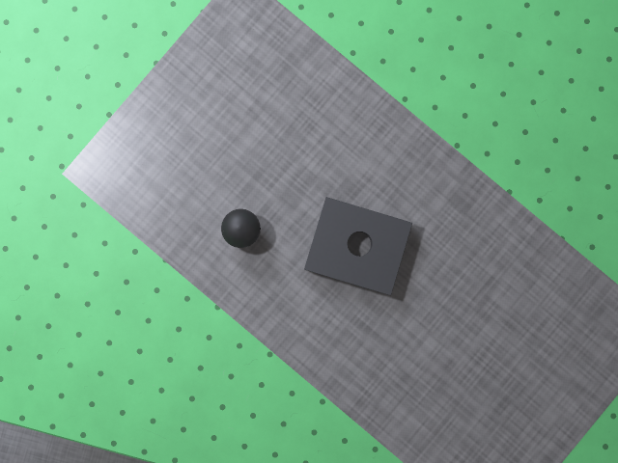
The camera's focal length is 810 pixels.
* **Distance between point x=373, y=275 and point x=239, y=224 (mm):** 144
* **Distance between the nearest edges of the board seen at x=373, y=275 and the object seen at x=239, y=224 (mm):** 53
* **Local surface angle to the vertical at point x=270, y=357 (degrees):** 89
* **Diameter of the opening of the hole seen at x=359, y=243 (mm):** 26
